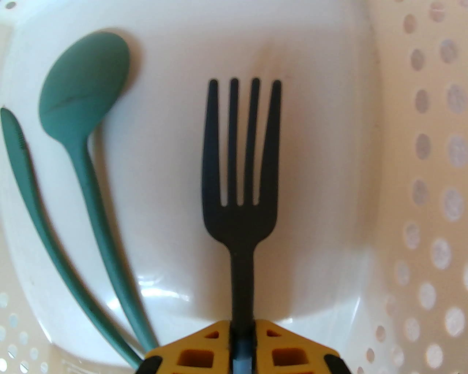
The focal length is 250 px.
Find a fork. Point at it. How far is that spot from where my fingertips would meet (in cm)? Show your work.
Where the fingertips would meet: pixel (243, 322), depth ≈ 9.0 cm
Fork: pixel (239, 226), depth ≈ 7.9 cm
Forward = object depth − fingertip depth = 7.9 − 9.0 = -1.1 cm
Right of the fingertips ≈ -0.2 cm
Down from the fingertips ≈ -4.1 cm
Total distance = √(forward² + right² + down²) = √((-1.1)² + (-0.2)² + (-4.1)²) = 4.2 cm
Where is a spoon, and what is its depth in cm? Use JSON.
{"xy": [83, 84], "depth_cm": 6.2}
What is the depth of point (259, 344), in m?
0.07
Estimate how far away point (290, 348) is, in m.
0.07
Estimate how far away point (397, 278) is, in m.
0.08
